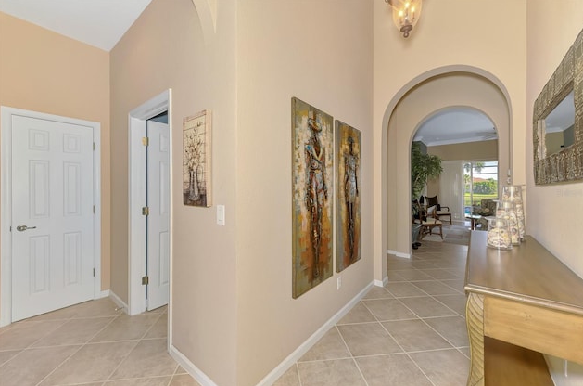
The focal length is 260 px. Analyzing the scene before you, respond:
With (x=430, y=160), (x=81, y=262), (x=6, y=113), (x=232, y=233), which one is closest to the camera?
(x=232, y=233)

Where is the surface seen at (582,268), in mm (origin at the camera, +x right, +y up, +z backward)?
(1318, -341, -1160)

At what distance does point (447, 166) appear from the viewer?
31.6 ft

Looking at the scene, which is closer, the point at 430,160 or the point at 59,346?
the point at 59,346

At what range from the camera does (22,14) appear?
264cm

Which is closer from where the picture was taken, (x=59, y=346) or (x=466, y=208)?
(x=59, y=346)

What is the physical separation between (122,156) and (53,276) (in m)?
1.53

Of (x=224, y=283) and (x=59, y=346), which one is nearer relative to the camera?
(x=224, y=283)

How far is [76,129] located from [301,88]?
281cm

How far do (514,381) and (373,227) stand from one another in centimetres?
198

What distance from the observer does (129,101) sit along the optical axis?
282cm

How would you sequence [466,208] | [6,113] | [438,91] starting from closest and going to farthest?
[6,113] → [438,91] → [466,208]

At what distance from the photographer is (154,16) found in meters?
2.39

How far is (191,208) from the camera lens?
1868 mm

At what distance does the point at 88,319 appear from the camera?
269 cm

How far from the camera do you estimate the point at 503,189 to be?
197cm

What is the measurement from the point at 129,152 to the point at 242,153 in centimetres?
189

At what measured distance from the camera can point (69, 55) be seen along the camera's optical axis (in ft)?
9.94

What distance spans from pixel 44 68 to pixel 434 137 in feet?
31.6

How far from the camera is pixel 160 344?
7.32 feet

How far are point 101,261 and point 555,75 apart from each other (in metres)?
4.53

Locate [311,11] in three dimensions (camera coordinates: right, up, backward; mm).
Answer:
(172, 1525, -2163)

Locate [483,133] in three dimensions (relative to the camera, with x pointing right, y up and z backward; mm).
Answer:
(6003, 1873, -8023)
